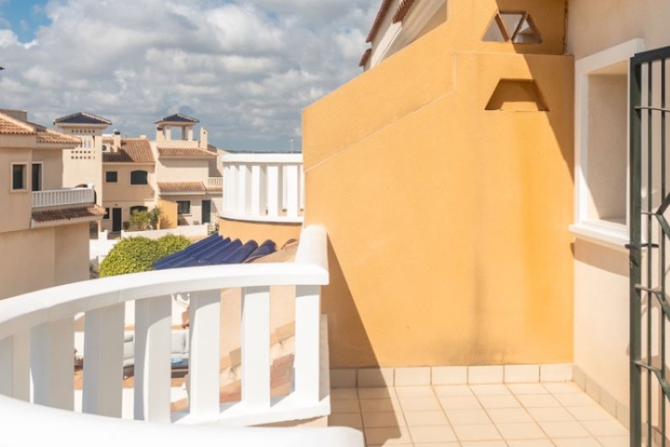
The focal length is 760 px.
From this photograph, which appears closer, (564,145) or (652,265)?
(652,265)

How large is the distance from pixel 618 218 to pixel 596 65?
4.42 feet

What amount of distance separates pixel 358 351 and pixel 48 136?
25426 mm

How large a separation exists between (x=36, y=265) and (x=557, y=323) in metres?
25.5

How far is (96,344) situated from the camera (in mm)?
2827

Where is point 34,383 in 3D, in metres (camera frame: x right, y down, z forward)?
(-0.91, 0.47, 2.53)

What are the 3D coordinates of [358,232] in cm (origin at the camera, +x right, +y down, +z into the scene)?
(22, 5, 642)

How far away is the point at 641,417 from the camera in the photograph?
16.2 ft

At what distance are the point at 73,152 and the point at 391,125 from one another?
46.2 meters

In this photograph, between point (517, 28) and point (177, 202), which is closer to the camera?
point (517, 28)

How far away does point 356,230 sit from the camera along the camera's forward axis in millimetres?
6427

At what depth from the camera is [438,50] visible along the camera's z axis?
6311 mm

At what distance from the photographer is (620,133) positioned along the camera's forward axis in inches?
240

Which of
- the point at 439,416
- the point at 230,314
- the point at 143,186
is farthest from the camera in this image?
the point at 143,186

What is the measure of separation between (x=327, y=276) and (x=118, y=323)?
1.24 meters

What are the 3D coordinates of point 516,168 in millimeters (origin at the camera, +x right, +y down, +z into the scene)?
(1564, -479, 6363)

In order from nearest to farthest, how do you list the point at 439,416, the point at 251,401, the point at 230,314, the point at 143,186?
the point at 251,401 → the point at 439,416 → the point at 230,314 → the point at 143,186

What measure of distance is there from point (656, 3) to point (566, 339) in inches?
121

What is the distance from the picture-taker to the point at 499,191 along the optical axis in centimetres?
638

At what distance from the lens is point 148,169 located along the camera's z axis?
168 feet

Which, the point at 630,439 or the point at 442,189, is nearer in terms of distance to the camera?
the point at 630,439

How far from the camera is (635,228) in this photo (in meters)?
4.50

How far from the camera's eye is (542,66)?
631 cm
